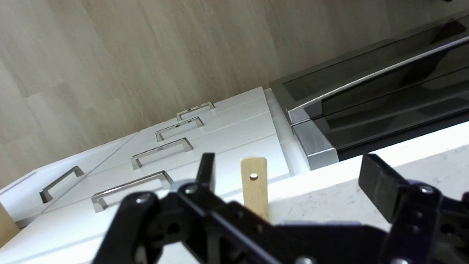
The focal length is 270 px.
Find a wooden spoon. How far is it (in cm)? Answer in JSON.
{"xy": [255, 189], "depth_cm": 26.2}
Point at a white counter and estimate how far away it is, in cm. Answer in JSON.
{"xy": [322, 205], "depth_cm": 27.5}
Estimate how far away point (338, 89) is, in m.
0.466
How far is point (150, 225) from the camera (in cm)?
10.0
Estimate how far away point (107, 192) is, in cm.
46.5
